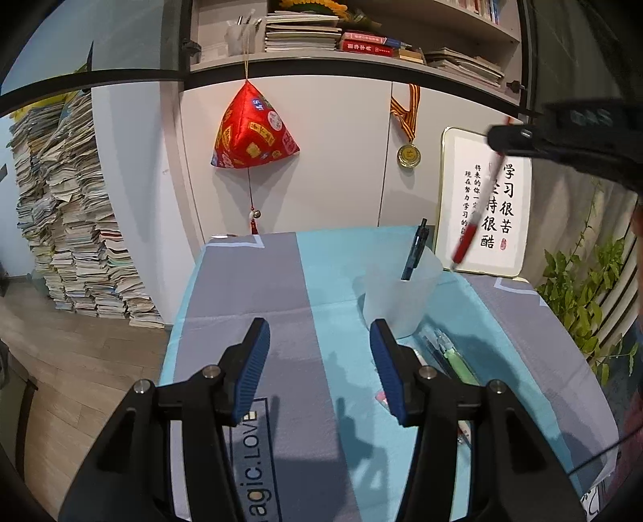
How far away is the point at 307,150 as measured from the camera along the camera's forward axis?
0.56 metres

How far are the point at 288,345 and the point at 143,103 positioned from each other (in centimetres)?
59.3

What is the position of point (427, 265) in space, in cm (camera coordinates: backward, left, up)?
(-24.0, -10.8, -0.3)

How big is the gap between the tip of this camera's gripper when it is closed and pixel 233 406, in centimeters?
7.2

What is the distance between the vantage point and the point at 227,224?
65.1 cm

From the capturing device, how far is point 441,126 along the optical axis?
545 mm

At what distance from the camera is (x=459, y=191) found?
343mm

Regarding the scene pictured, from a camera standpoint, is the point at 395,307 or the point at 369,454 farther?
the point at 395,307

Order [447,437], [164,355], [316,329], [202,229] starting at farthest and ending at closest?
1. [164,355]
2. [202,229]
3. [316,329]
4. [447,437]

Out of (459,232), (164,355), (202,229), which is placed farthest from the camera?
(164,355)

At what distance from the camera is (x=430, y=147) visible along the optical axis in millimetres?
581

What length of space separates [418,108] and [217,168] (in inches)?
21.33

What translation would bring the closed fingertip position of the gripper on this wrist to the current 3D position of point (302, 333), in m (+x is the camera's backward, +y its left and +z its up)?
(-0.146, 0.023, -0.048)

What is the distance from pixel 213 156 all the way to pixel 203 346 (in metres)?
0.44

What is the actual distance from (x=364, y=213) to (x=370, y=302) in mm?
467

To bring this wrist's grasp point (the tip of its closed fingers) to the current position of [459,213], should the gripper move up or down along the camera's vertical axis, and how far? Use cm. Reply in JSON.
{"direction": "up", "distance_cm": 11.3}

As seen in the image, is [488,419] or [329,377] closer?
[488,419]

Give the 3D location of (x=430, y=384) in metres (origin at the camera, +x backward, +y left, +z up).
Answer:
(-0.065, -0.034, -0.039)

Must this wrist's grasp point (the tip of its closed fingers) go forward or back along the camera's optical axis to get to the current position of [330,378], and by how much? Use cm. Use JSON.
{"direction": "forward", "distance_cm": 10.1}

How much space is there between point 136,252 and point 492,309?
86.5cm

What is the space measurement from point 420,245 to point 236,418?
0.23 metres

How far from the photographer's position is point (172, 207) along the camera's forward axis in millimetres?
531

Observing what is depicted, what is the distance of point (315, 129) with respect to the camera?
1.742 feet

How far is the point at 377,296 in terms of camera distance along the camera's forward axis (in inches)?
9.67

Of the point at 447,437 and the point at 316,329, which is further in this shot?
the point at 316,329

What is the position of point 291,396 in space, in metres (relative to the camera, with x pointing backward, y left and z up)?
(-0.213, 0.031, -0.131)

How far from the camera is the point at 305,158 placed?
572 millimetres
